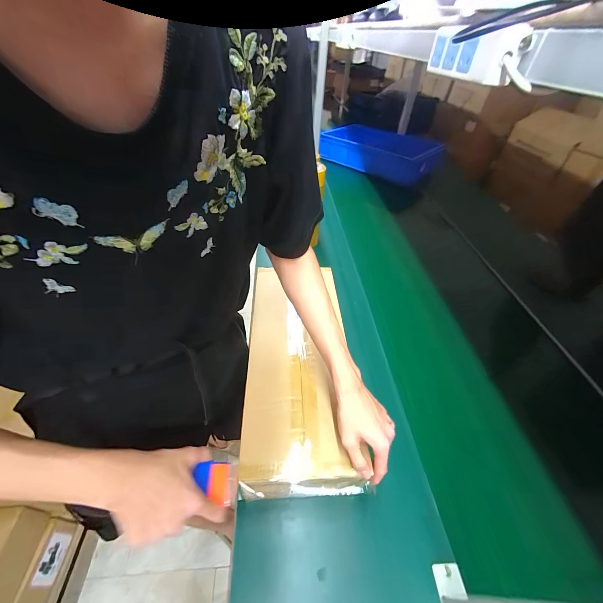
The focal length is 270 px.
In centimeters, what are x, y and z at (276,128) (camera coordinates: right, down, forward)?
(-2.5, -17.5, 27.4)

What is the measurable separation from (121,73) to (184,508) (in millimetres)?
414

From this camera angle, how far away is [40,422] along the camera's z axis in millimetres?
346

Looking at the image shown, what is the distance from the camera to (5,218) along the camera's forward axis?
0.18 meters

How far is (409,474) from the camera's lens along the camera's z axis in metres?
0.51

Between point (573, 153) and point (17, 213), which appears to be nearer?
point (17, 213)

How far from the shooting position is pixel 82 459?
27.5 cm

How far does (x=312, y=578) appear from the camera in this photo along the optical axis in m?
0.42

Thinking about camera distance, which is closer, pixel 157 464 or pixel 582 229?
pixel 157 464

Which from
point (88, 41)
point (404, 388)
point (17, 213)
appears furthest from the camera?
point (404, 388)

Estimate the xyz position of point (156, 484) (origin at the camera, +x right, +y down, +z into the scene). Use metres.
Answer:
(-0.162, 0.205, 0.304)

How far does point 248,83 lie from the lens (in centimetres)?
23.2

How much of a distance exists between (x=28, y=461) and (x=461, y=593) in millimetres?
579

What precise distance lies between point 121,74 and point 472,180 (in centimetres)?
212.2

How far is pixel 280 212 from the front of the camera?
1.146 ft

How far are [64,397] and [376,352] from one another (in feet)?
2.08

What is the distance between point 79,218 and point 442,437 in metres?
0.68

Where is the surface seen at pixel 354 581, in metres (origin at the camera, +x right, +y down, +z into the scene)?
(0.082, 0.429, 0.417)

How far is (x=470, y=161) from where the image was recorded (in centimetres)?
181.8

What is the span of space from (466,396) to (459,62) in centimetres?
62.7

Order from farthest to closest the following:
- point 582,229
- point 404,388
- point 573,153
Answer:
point 573,153
point 582,229
point 404,388

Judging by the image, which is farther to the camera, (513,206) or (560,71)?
(513,206)

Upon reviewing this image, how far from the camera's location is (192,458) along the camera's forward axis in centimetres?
35.7
